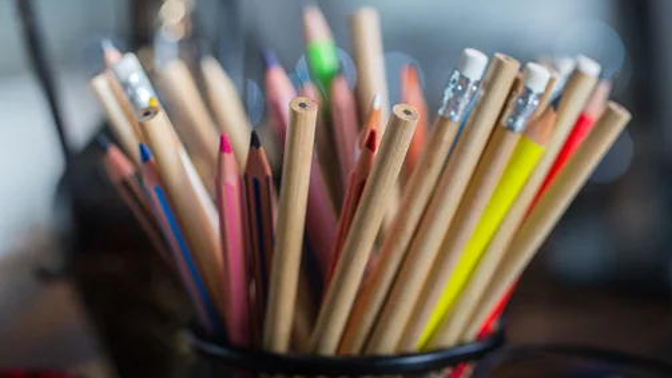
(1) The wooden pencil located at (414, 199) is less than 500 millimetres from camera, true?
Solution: Yes
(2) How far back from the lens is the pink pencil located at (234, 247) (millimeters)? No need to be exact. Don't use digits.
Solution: Three hundred fifty-eight millimetres
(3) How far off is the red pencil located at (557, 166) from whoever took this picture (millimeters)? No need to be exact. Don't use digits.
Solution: Three hundred seventy-two millimetres
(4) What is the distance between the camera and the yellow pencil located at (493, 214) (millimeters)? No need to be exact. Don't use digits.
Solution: Three hundred fifty-nine millimetres
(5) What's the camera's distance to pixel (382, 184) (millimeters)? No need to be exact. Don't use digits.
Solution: Three hundred thirty-five millimetres
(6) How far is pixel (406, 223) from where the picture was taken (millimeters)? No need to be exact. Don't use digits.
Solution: Three hundred fifty-three millimetres
